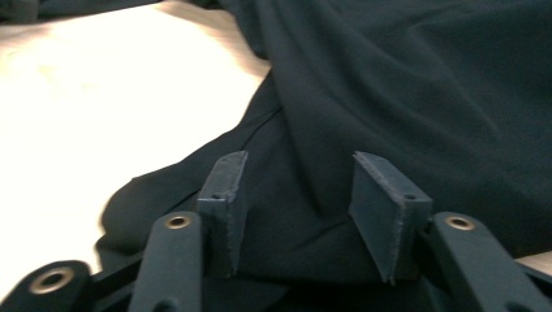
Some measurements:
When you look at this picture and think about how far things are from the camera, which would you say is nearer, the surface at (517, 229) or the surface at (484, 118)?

surface at (517, 229)

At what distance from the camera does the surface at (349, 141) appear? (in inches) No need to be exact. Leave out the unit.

6

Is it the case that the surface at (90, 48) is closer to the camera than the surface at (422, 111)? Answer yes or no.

no

